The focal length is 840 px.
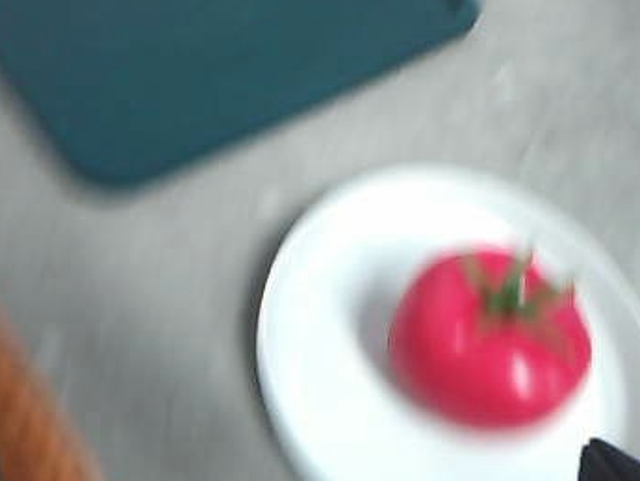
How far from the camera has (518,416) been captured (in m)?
0.327

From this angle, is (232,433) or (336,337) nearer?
(232,433)

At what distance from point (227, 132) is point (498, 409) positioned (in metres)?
0.186

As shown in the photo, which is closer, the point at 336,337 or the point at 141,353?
the point at 141,353

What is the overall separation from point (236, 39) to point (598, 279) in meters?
0.220

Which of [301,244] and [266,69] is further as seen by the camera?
[266,69]

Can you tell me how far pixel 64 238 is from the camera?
366mm

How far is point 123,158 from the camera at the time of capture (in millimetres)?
388

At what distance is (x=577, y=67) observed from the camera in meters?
0.504

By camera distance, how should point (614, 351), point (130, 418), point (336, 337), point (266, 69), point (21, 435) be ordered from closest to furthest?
point (21, 435) → point (130, 418) → point (336, 337) → point (614, 351) → point (266, 69)

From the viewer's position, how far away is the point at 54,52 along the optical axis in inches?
16.14

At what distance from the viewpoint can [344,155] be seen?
1.406 ft

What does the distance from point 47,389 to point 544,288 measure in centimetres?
20.0

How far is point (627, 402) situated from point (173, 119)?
0.822 ft

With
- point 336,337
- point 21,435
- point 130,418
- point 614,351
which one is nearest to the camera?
point 21,435

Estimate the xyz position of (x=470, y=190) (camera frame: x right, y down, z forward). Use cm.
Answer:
(7.4, -2.5, 41.7)

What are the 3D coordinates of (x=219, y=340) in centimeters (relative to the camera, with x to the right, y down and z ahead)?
(-4.3, 4.3, 36.1)

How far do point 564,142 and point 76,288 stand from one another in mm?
275

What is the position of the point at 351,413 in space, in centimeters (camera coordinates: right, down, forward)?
(1.3, 7.4, 35.7)

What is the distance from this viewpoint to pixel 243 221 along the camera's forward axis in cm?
39.4

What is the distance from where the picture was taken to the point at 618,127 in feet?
1.602

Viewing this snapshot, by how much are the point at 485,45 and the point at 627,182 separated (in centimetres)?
11.2

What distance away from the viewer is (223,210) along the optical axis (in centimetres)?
39.4
